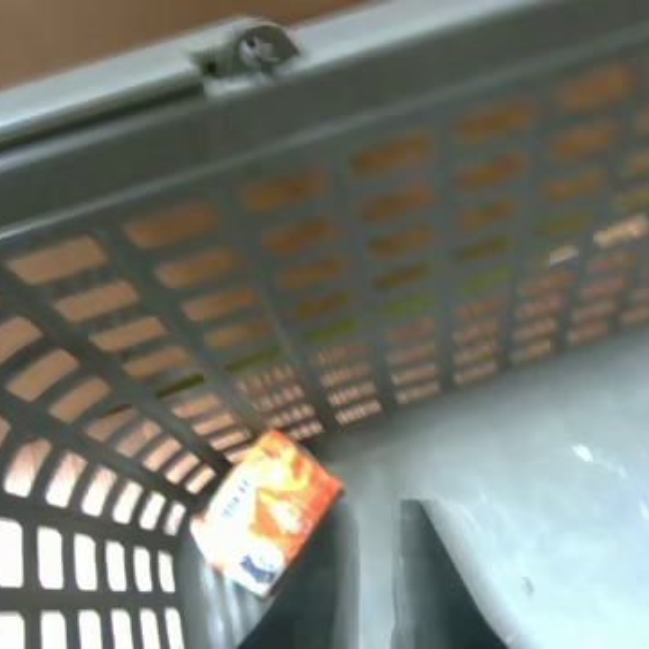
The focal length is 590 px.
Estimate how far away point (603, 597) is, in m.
0.305
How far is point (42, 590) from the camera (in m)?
0.225
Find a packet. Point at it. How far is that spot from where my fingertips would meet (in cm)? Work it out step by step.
Where the fingertips would meet: pixel (372, 532), depth: about 9.5 cm
Packet: pixel (278, 489), depth: about 30.8 cm
Forward = object depth - fingertip depth = 30.8 - 9.5 = 21.3 cm
Right of the fingertips: about -5.2 cm
Down from the fingertips: about 5.3 cm
Distance = sqrt(forward^2 + right^2 + down^2) = sqrt(21.3^2 + (-5.2)^2 + 5.3^2) = 22.6 cm
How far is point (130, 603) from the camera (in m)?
0.273
